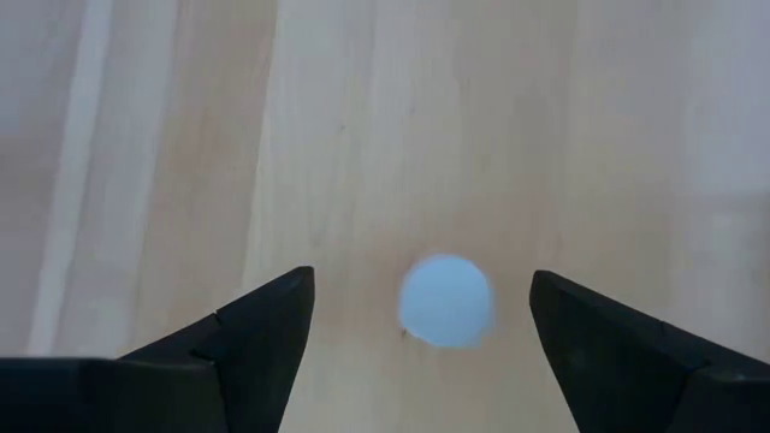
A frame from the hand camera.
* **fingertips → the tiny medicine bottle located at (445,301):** 0.7 cm
